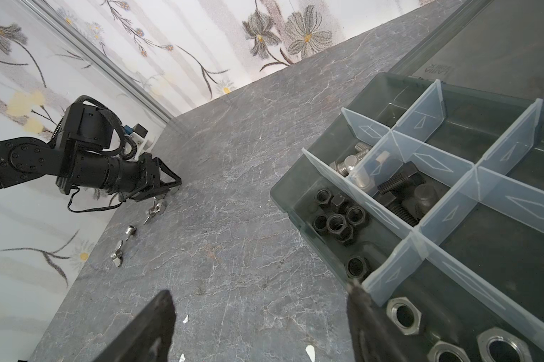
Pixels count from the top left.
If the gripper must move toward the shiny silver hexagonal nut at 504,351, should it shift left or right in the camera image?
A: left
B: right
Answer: B
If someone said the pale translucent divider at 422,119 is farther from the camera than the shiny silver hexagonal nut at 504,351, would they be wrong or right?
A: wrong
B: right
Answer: B
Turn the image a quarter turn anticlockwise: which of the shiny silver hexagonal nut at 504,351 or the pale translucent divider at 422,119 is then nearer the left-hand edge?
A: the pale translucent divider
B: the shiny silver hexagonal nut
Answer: A
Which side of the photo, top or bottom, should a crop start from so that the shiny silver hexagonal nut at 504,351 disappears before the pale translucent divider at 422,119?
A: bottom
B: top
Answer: A
